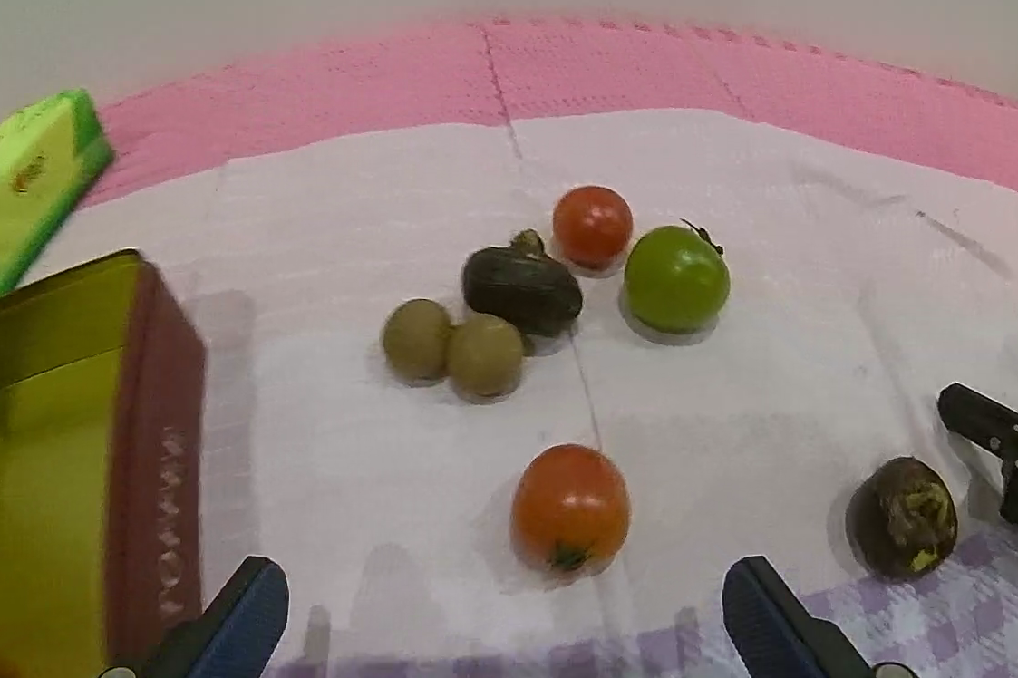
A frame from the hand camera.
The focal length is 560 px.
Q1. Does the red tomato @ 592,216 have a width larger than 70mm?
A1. No.

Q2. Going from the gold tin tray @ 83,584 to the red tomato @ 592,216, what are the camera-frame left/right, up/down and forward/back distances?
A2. 177mm right; 131mm up; 51mm forward.

